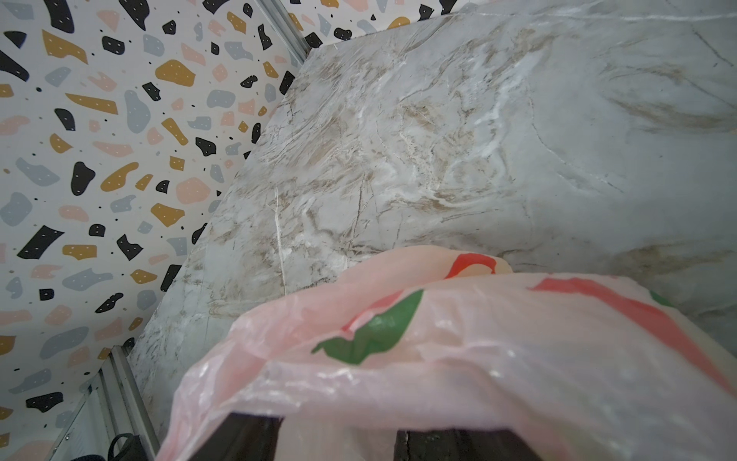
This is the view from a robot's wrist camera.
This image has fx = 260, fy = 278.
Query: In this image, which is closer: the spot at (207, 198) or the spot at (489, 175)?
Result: the spot at (489, 175)
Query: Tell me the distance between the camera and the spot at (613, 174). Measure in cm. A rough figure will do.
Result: approximately 21 cm
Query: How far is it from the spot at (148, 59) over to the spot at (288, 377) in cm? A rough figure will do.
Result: approximately 61 cm
